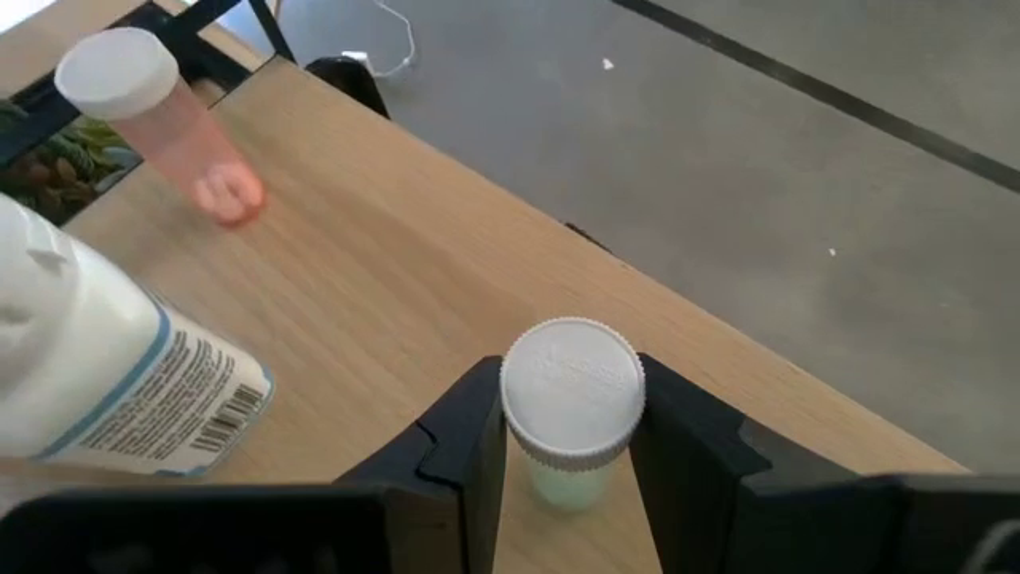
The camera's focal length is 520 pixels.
A robot ignoring depth compares the image sizes of the white cap at pixel [571, 388] and the pink bottle at pixel [168, 128]. Would it underestimate or overestimate the true size of the pink bottle at pixel [168, 128] relative to the white cap at pixel [571, 388]? Return JSON. Answer: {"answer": "underestimate"}
If a robot that mixes up left and right were told to grab the one on the right in this view, which of the large white labelled bottle at pixel [96, 375] or the white cap at pixel [571, 388] would it grab? Return JSON. Answer: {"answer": "the large white labelled bottle"}
Working rightmost-first in the camera view, which should be grasped before the other, the pink bottle at pixel [168, 128] or the white cap at pixel [571, 388]? Return JSON. Answer: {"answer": "the white cap"}
If someone denied that the white cap at pixel [571, 388] is farther from the camera than the pink bottle at pixel [168, 128], would they be right or wrong? Return JSON. Answer: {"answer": "right"}
